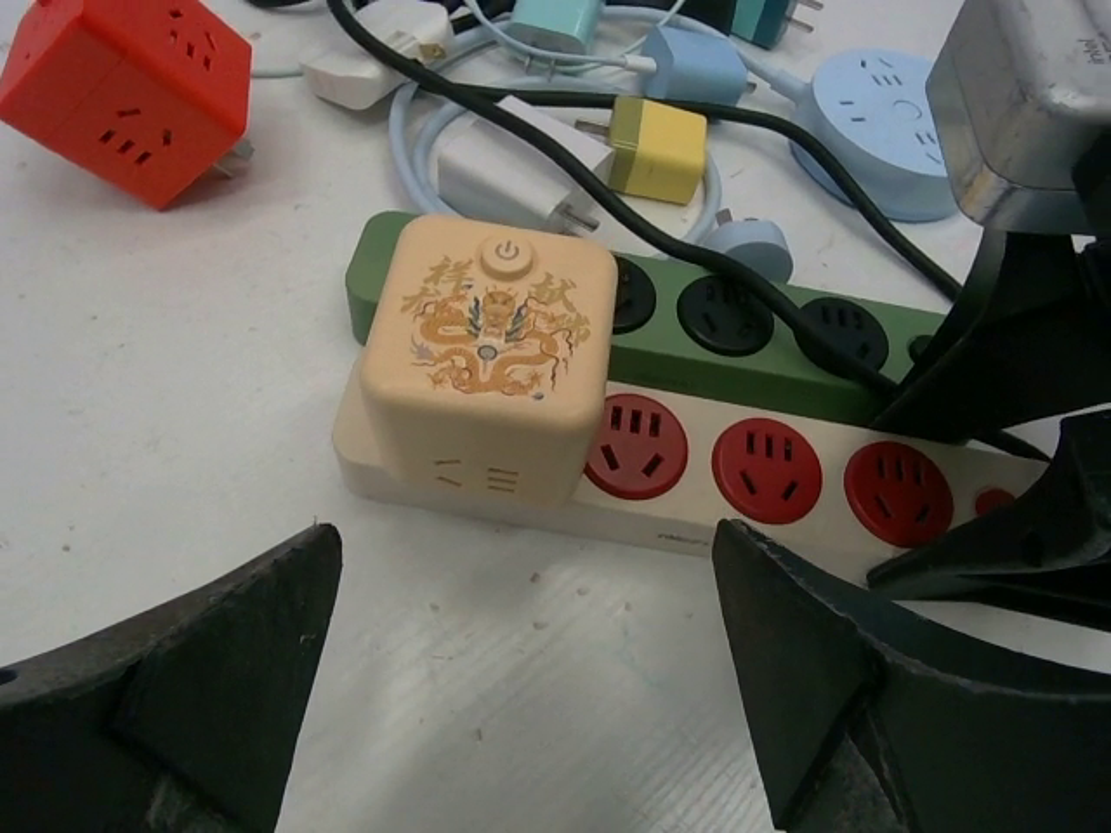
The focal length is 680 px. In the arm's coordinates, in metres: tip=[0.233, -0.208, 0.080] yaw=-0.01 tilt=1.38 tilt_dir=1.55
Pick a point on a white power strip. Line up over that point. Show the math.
White power strip: at (677, 521)
Spot straight below the gripper: (518, 621)
Gap right in the picture: about 0.048 m
Gap up in the picture: about 0.025 m
Picture right, in the arm's axes = (cos(yaw), sin(yaw)) = (cos(-0.01), sin(-0.01)) = (1.000, -0.010)
Picture up, in the arm's axes = (-sin(yaw), cos(yaw)) = (0.010, 1.000)
Move = gap right * picture right + gap up * picture up = 0.048 * (1.000, -0.010) + 0.025 * (0.010, 1.000) = (0.048, 0.025) m
New position = tip + move = (0.233, -0.208) + (0.048, 0.025) = (0.281, -0.183) m
Length of the move = sqrt(0.048^2 + 0.025^2) = 0.054 m
Already lined up (within 0.02 m)? 0.054 >= 0.02, so no
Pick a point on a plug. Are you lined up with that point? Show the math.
Plug: at (495, 177)
Spot straight below the gripper: (518, 621)
Gap right in the picture: about -0.016 m
Gap up in the picture: about 0.171 m
Picture right, in the arm's axes = (cos(yaw), sin(yaw)) = (cos(-0.01), sin(-0.01)) = (1.000, -0.010)
Picture up, in the arm's axes = (-sin(yaw), cos(yaw)) = (0.010, 1.000)
Move = gap right * picture right + gap up * picture up = -0.016 * (1.000, -0.010) + 0.171 * (0.010, 1.000) = (-0.014, 0.171) m
New position = tip + move = (0.233, -0.208) + (-0.014, 0.171) = (0.219, -0.037) m
Length of the move = sqrt((-0.014)^2 + 0.171^2) = 0.172 m
Lined up (within 0.02 m)? 0.172 >= 0.02, so no
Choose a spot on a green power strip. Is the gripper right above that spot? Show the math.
Green power strip: at (657, 356)
Spot straight below the gripper: (518, 621)
Gap right in the picture: about 0.045 m
Gap up in the picture: about 0.088 m
Picture right, in the arm's axes = (cos(yaw), sin(yaw)) = (cos(-0.01), sin(-0.01)) = (1.000, -0.010)
Picture up, in the arm's axes = (-sin(yaw), cos(yaw)) = (0.010, 1.000)
Move = gap right * picture right + gap up * picture up = 0.045 * (1.000, -0.010) + 0.088 * (0.010, 1.000) = (0.046, 0.088) m
New position = tip + move = (0.233, -0.208) + (0.046, 0.088) = (0.279, -0.120) m
Length of the move = sqrt(0.046^2 + 0.088^2) = 0.099 m
Lined up (within 0.02 m)? 0.099 >= 0.02, so no
